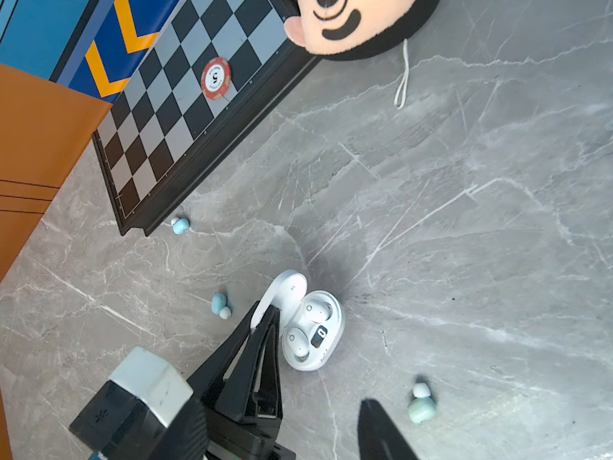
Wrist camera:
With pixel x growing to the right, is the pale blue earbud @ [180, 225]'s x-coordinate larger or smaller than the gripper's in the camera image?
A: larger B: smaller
B
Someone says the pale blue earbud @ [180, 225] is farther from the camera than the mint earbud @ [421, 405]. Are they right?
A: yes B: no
A
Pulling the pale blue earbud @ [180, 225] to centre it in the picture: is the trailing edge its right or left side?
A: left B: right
A
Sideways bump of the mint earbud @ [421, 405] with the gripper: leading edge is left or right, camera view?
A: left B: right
B
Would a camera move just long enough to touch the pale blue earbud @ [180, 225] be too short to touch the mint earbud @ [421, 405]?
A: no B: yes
A
